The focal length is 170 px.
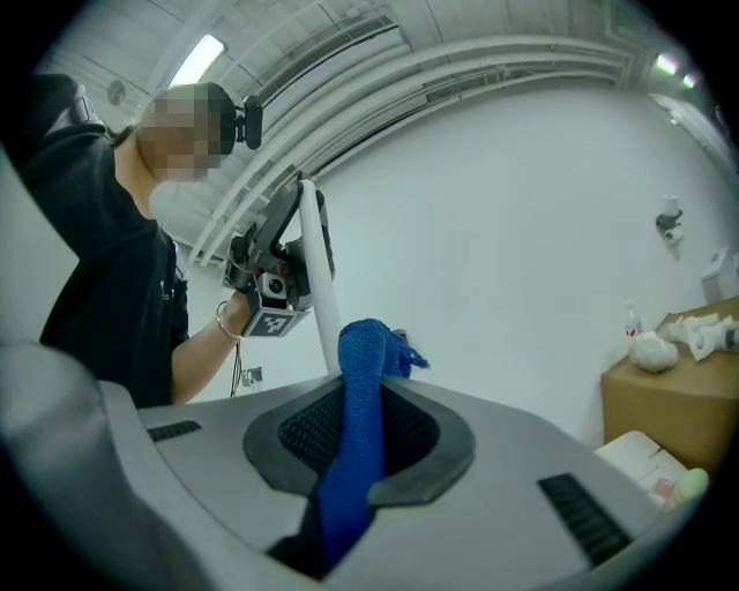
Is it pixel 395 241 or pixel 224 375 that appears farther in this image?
pixel 224 375

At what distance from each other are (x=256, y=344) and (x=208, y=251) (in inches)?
60.54

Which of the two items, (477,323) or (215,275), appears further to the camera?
(215,275)

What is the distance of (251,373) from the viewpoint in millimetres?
1113

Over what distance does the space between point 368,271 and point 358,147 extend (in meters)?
1.083

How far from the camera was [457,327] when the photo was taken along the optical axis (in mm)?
649

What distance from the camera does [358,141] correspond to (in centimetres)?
122.4

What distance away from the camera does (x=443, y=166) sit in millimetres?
869

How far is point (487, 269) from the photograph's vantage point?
2.103 feet

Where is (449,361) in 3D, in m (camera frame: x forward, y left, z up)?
(0.629, -0.335, -0.282)

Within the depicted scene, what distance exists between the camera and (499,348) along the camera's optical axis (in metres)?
0.550

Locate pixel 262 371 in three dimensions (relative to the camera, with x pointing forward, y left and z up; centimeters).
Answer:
(116.1, 79.1, -61.6)

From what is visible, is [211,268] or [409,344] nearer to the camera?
[409,344]

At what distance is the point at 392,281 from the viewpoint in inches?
33.47

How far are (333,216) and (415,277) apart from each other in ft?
2.609

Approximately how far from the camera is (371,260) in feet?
3.100

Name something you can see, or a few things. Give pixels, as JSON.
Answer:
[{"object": "blue cloth", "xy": [352, 473]}]

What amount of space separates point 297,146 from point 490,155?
54.20 inches
